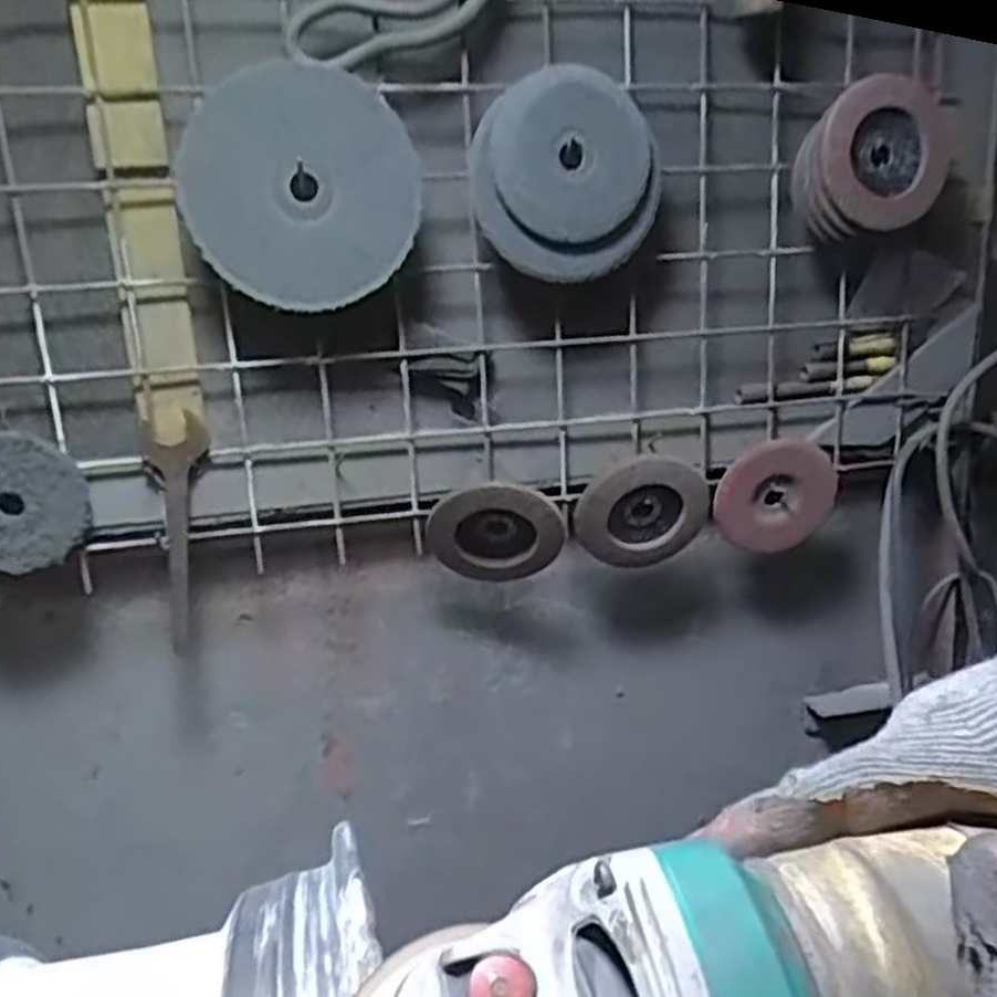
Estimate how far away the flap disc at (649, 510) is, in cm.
63.9
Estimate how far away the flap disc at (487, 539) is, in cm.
62.4
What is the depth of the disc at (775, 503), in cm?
66.8
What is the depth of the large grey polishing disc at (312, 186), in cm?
53.6
